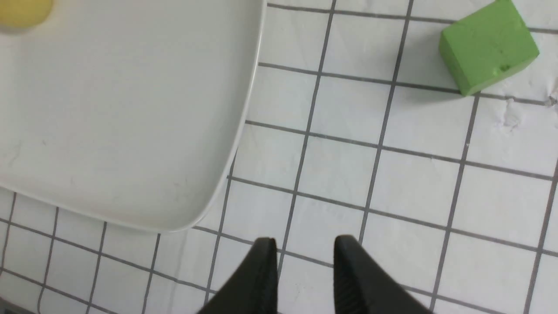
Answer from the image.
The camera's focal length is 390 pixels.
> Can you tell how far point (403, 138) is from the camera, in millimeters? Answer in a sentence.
Relative to the camera, point (403, 138) sits at a depth of 245 mm.
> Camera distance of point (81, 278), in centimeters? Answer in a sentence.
From where the picture was taken, point (81, 278) is about 31.6 cm away.
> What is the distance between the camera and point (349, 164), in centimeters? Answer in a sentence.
From the lens, point (349, 164) is about 25.5 cm away.
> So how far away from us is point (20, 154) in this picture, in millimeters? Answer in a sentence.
The estimated depth of point (20, 154) from the camera is 321 mm.
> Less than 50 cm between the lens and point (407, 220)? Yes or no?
yes
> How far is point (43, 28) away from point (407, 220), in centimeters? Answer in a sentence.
Point (407, 220) lies at a distance from point (43, 28) of about 31.8 cm.
